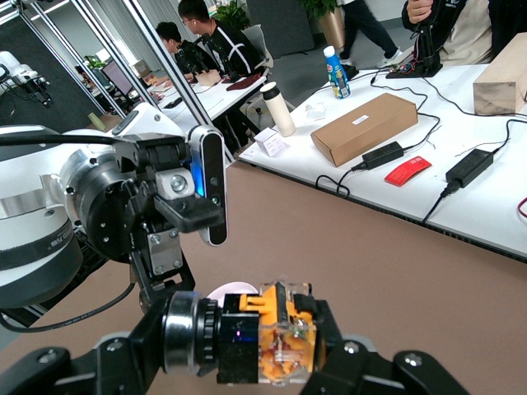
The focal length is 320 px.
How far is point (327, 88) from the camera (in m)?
1.48
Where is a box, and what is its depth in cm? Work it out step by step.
Location: (389, 114)
Edge pixels: (321, 151), (411, 102)
Apparent span = √((411 − 321)² + (151 − 102)²) = 102 px
Actual span ≈ 30.8 cm
Distance = focal length × actual span ÷ apparent span = 320 × 30.8 ÷ 102 = 96.6 cm
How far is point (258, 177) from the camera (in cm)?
116.0
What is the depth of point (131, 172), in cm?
25.7
